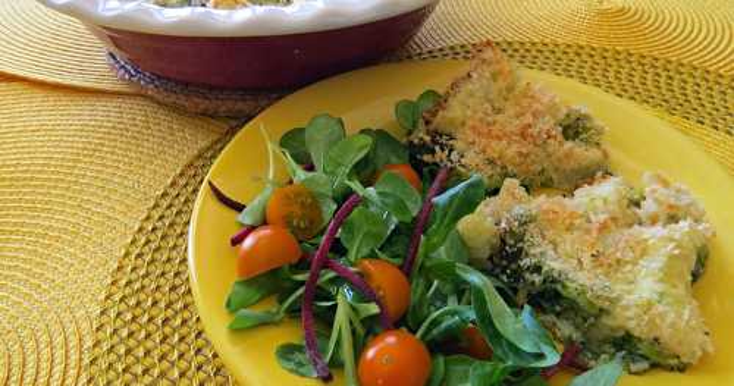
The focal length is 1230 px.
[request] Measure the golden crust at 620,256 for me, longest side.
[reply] It's 102 mm long.
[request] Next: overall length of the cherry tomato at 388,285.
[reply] It comes to about 24 mm.
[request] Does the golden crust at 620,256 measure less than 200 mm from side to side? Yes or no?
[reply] Yes
